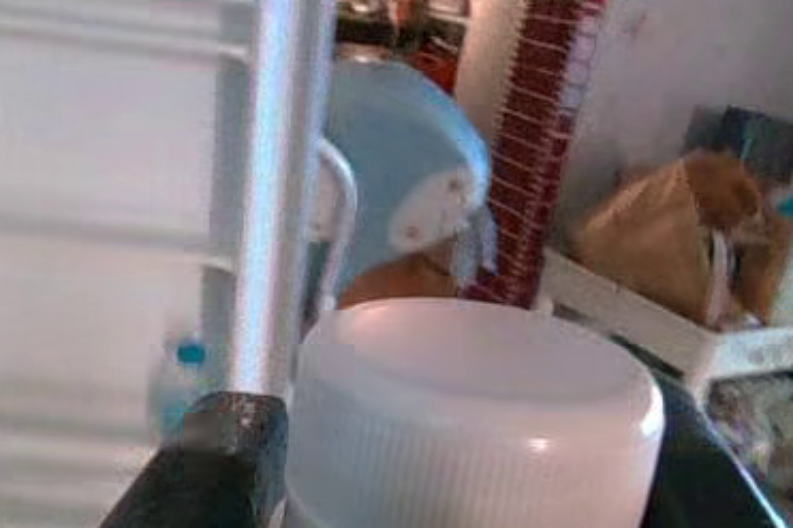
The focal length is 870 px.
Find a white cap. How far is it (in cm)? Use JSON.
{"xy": [475, 441], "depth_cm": 5.9}
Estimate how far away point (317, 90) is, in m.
0.824
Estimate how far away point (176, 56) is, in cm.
80.9
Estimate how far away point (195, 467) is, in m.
0.076
